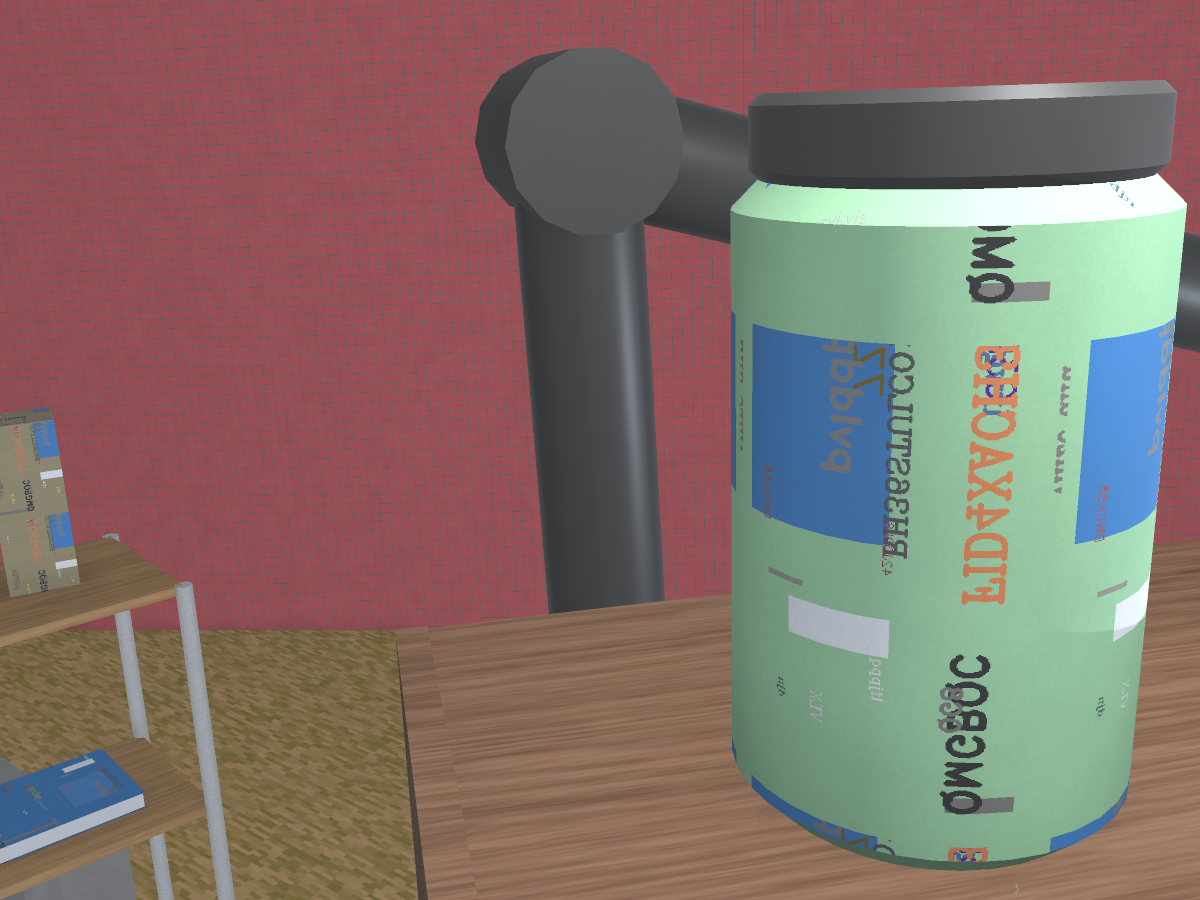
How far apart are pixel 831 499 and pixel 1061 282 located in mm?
49

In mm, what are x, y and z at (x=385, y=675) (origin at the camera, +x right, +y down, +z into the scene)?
(-631, 663, 3575)

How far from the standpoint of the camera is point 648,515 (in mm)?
480

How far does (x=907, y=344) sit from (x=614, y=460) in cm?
28.1

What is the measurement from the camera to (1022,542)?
0.194 metres

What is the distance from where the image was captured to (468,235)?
138.33 inches

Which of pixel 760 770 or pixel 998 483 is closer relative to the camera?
pixel 998 483

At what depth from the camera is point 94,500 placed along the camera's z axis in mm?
3830

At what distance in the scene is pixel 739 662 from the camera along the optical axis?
0.771ft

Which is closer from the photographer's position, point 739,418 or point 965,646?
point 965,646

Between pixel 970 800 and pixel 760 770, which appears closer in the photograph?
pixel 970 800

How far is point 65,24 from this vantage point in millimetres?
3428

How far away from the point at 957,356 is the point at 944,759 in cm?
7.0

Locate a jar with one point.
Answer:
(948,458)

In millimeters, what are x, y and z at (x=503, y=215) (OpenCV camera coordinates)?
(-277, -673, 3491)

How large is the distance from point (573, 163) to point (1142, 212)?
0.260 m

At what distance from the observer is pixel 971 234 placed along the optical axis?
0.595ft

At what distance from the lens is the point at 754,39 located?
10.858ft
